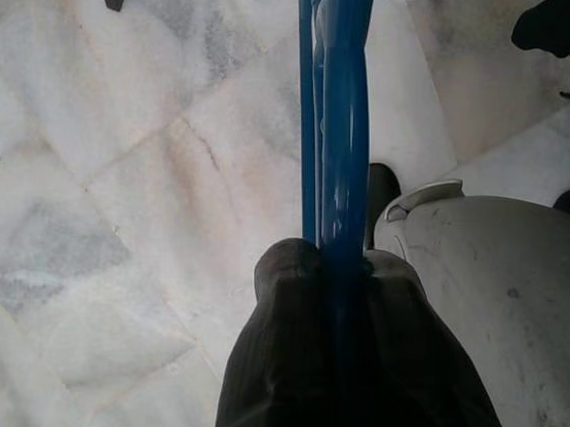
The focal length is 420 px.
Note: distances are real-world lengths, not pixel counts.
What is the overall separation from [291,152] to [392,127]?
15.2 centimetres

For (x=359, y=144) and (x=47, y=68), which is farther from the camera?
(x=47, y=68)

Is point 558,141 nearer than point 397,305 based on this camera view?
No

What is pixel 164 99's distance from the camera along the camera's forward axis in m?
0.640

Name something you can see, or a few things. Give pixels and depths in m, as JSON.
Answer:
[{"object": "marble floor", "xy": [98, 209], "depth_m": 0.678}]

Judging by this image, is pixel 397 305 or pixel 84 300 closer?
pixel 397 305

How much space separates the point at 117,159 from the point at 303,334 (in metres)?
0.661

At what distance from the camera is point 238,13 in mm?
610

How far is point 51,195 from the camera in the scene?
0.684 metres

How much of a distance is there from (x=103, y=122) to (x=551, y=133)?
0.661 meters

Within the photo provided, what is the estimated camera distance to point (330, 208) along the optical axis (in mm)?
82

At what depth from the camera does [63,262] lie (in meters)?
0.699

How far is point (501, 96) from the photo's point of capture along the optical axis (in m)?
0.581

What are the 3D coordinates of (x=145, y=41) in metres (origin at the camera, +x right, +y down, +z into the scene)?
(-0.207, -0.257, 0.632)

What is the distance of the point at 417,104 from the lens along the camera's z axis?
0.595m

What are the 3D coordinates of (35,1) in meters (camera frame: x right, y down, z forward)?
(-0.375, -0.319, 0.645)

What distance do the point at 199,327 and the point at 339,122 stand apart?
2.151 ft

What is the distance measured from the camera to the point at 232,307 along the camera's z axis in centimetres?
67.2
